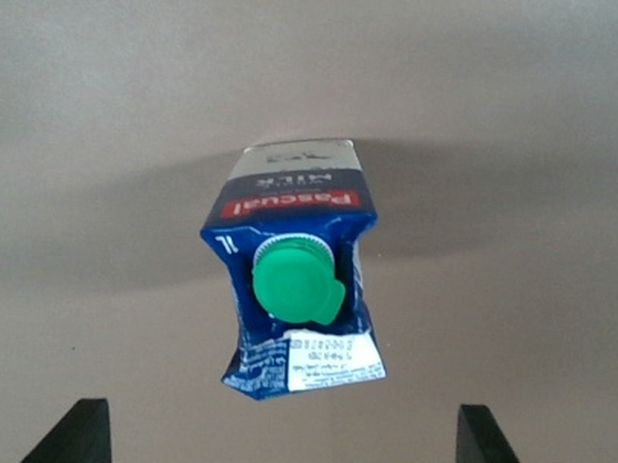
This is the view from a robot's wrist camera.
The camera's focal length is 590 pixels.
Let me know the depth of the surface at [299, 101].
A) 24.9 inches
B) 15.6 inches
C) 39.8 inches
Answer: B) 15.6 inches
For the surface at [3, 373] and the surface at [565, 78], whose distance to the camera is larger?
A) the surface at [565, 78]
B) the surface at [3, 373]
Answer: B) the surface at [3, 373]
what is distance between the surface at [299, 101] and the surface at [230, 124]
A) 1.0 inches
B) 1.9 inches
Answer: B) 1.9 inches
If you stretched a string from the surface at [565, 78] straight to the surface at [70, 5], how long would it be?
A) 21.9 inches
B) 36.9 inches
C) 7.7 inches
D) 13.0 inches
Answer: D) 13.0 inches
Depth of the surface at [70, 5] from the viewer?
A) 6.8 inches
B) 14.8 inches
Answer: B) 14.8 inches
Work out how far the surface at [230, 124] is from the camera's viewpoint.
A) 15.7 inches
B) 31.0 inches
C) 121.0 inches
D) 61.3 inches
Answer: A) 15.7 inches
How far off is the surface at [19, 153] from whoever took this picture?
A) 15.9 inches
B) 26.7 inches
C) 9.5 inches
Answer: A) 15.9 inches
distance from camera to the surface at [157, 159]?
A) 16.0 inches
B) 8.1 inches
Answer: A) 16.0 inches
